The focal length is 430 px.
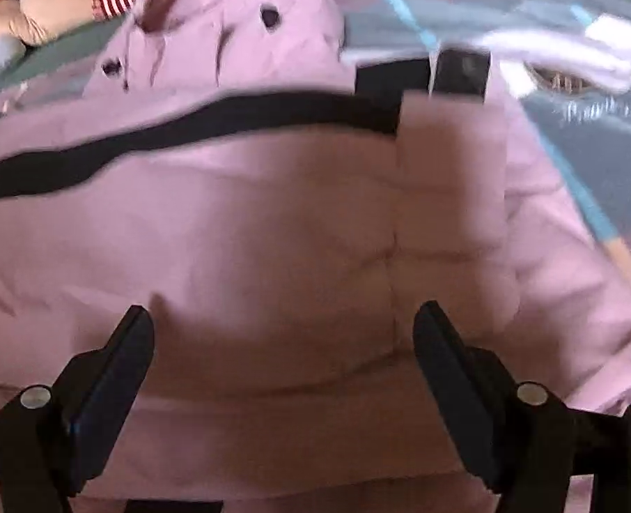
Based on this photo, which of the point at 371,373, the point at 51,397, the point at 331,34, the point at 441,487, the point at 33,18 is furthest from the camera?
the point at 33,18

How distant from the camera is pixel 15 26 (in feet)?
2.228

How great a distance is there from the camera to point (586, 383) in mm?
128

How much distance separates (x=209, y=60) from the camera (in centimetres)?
31.5

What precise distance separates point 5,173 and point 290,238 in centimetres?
18.6

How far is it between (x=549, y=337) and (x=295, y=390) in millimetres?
96

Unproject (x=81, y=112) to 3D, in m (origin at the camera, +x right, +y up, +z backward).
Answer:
(-0.140, 0.083, -0.220)

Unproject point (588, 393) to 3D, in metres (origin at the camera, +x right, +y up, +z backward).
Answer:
(0.096, -0.051, -0.124)

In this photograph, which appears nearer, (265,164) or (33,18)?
(265,164)

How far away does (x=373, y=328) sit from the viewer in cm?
14.3

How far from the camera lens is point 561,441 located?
6.3 centimetres

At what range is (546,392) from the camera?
0.076 metres

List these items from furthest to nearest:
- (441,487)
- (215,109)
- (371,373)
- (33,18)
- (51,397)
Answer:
(33,18) → (215,109) → (371,373) → (441,487) → (51,397)

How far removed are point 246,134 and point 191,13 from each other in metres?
0.380

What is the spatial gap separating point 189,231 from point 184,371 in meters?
0.050

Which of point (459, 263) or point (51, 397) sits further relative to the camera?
point (459, 263)

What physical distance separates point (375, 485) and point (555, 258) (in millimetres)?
117

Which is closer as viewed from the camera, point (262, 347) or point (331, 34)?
point (262, 347)

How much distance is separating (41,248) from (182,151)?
7.7 cm

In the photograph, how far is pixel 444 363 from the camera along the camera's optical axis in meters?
0.095

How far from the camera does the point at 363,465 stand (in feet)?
0.439

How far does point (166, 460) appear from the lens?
139mm

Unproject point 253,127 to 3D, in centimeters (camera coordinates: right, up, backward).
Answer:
(-2.6, 5.3, -17.1)
